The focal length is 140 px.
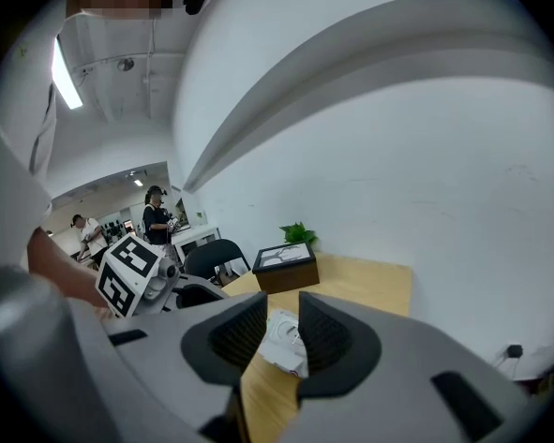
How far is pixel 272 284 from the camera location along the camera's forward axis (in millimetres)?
452

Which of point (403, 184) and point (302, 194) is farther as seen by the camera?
point (302, 194)

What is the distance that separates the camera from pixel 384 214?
402 mm

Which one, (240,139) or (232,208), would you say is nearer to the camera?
(240,139)

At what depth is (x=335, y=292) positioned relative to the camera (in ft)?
1.29

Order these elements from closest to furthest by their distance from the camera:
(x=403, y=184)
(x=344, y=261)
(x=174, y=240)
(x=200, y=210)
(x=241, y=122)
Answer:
1. (x=403, y=184)
2. (x=344, y=261)
3. (x=241, y=122)
4. (x=174, y=240)
5. (x=200, y=210)

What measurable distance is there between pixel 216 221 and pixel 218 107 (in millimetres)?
1388

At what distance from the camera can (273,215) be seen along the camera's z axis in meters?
0.85

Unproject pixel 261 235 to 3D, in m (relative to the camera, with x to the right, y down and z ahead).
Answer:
(-0.118, 0.104, 1.033)

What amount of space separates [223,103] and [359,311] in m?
0.95

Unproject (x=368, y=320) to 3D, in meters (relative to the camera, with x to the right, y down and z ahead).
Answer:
(0.054, 0.059, 0.064)

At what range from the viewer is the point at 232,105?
554 millimetres

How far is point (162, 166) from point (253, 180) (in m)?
3.08

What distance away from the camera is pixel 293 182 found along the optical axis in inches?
25.71

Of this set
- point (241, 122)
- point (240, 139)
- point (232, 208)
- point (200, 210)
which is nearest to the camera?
point (241, 122)

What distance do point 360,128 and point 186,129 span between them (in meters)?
1.84

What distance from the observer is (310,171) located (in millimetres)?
569

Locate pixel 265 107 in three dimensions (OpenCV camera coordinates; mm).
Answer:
(-60, -575, 598)

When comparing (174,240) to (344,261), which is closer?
(344,261)

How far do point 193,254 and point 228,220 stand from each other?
1.843 feet

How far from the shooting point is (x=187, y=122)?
1255 millimetres

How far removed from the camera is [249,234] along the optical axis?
1.16 metres

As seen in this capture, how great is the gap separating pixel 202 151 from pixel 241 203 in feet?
1.83
